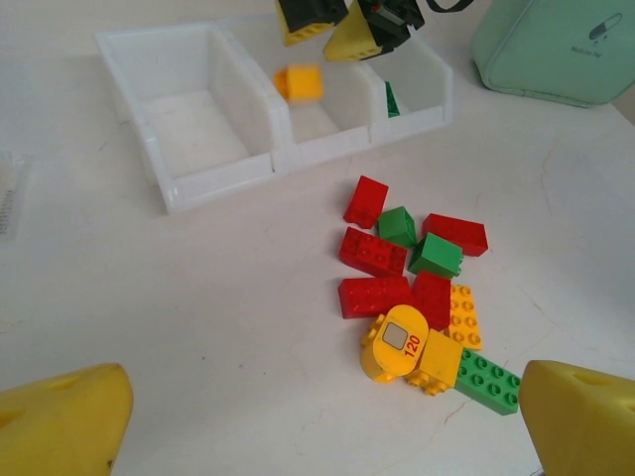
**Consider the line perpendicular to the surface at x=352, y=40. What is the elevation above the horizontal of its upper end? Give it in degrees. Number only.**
20

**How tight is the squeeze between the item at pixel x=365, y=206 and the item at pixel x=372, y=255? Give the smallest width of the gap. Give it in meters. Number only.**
0.02

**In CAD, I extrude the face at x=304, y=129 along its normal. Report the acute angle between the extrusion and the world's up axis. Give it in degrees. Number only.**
1

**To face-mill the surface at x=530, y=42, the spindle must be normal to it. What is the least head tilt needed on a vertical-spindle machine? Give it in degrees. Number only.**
90

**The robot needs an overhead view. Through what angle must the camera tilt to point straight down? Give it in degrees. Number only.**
34

